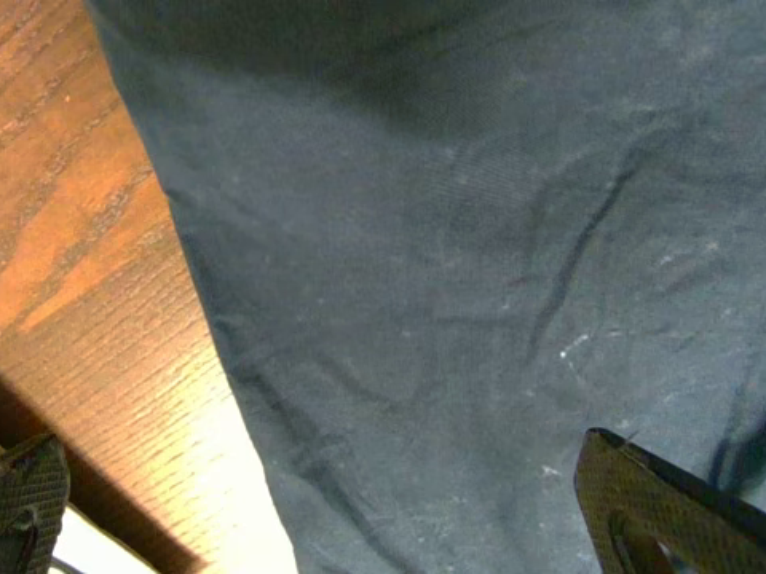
the navy garment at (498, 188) in-plane fingertip correction (centimetres; count right and up as positive) ... +6, +3
the navy garment forward offset from fingertips along the approach axis (centimetres) ... 10
